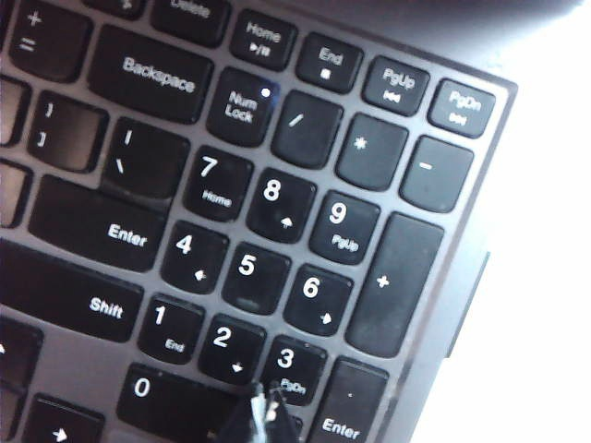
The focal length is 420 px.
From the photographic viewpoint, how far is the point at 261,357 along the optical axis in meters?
0.10

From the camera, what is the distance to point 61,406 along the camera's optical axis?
106 mm

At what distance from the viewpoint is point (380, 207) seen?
99 mm

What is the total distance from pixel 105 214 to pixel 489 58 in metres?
0.10

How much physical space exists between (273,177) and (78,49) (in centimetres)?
5.3

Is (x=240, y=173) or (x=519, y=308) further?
(x=519, y=308)

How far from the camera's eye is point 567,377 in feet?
0.41

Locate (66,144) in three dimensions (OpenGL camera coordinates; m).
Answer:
(-0.055, 0.018, -0.099)

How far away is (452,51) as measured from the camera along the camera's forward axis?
9.4cm

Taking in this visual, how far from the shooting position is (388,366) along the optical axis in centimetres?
10.2

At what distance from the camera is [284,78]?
0.315 feet

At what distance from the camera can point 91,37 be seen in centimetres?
9.6

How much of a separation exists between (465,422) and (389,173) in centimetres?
8.1

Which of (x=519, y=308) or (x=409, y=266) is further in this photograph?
(x=519, y=308)

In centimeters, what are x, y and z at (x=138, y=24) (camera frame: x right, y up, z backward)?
(-3.7, 4.4, -9.5)

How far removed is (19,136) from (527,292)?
0.14m

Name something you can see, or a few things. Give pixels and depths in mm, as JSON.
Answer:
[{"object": "keypad Enter key", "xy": [346, 410], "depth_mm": 104}]
